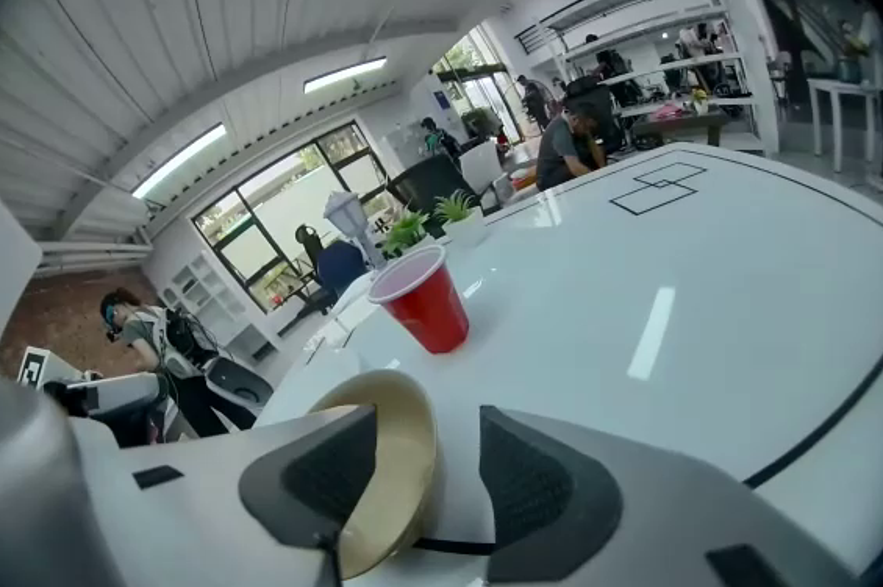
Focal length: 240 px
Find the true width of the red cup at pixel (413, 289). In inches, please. Around 2.2 in, I'd say.
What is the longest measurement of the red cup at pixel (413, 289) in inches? Around 3.6 in, longest side.
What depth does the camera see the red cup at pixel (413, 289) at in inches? The camera is 6.6 in from the red cup at pixel (413, 289).
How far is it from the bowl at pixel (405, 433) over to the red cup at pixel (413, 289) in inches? I'd say 4.0 in.
